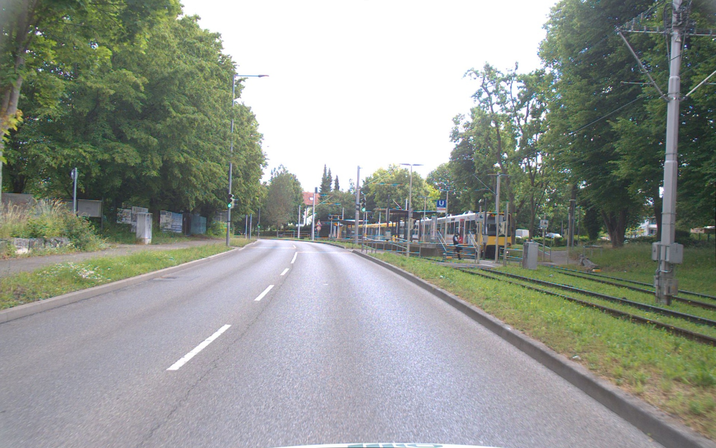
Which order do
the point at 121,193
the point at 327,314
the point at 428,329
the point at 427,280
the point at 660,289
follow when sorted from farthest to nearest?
1. the point at 121,193
2. the point at 660,289
3. the point at 427,280
4. the point at 327,314
5. the point at 428,329

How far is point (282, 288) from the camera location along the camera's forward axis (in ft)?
47.6

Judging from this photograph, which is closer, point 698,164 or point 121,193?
point 698,164

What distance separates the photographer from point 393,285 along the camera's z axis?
605 inches

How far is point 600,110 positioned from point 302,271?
23.6 meters

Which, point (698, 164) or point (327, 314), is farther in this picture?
point (698, 164)

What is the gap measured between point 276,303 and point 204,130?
82.4 ft

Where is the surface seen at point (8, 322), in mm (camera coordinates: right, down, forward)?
(-5271, 1442, 8932)

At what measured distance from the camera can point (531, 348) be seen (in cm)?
740

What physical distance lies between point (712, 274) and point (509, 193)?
38.3 m

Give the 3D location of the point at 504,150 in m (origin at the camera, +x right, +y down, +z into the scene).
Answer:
(14.64, -6.93, 62.51)

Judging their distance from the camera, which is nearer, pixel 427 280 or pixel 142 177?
pixel 427 280

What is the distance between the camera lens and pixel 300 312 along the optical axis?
1053 centimetres

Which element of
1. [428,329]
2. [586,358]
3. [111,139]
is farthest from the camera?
[111,139]

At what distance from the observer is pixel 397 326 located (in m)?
9.20

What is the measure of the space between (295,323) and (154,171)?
20.6 metres

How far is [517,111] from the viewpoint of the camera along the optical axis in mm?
62652

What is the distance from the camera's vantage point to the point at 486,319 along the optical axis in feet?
31.1

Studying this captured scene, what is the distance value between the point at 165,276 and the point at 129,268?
5.52 feet

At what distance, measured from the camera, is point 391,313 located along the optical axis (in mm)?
10531

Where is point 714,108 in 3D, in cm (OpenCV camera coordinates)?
(1546, -471, 2656)

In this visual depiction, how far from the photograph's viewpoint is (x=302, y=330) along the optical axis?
8792 millimetres

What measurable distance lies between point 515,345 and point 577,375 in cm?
182
